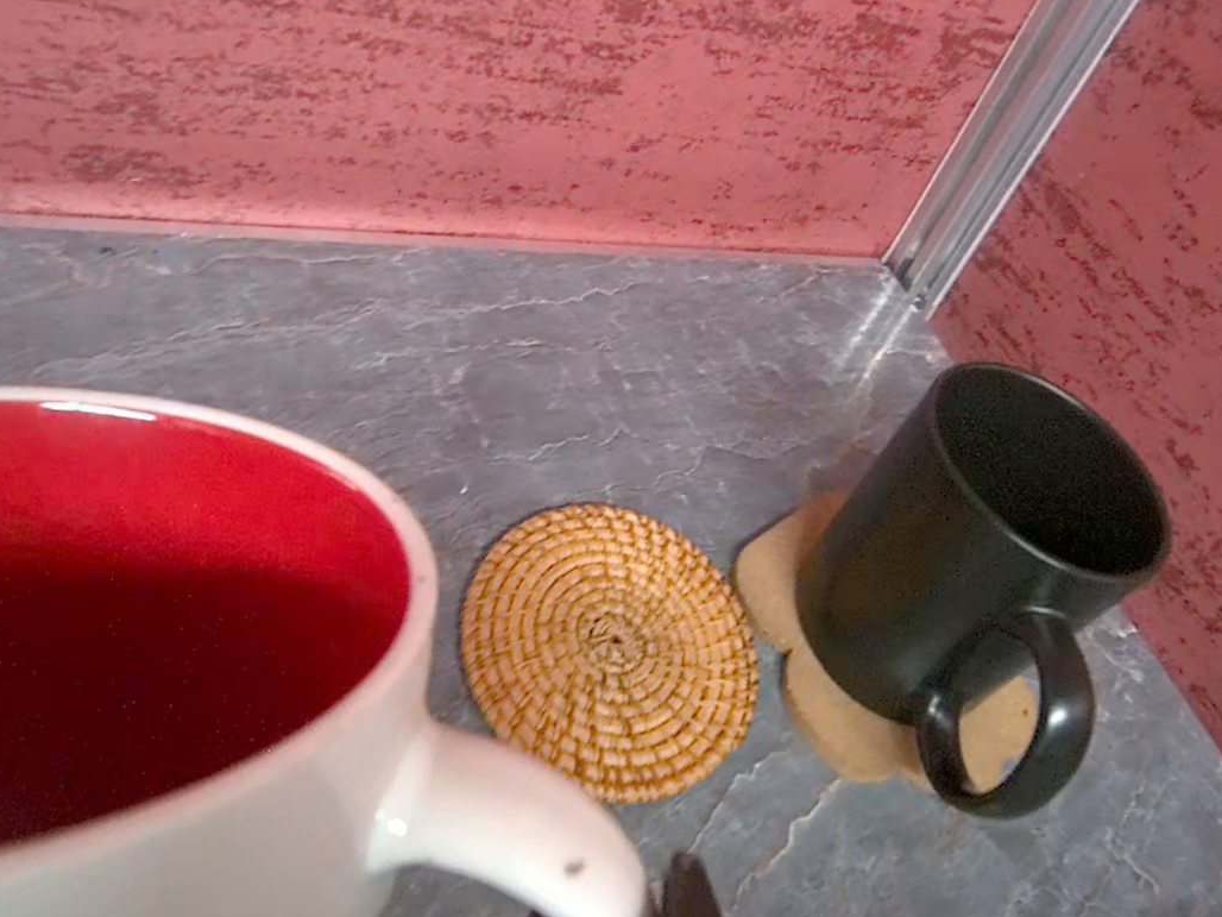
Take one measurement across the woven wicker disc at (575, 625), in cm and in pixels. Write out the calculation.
Actual size: about 10.8 cm
Edges: (479, 566), (746, 731)
Size in the image = sqrt((746 - 479)^2 + (731 - 566)^2) = 314 px
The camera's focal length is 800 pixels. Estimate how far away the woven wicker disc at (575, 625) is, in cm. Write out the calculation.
Distance = focal length * actual size / size in the image = 800 * 10.8 / 314 = 27.5 cm
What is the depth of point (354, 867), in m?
0.07
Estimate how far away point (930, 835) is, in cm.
27.6
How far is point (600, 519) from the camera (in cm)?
31.6
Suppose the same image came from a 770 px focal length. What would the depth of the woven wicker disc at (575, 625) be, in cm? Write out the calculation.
Distance = focal length * actual size / size in the image = 770 * 10.8 / 314 = 26.5 cm
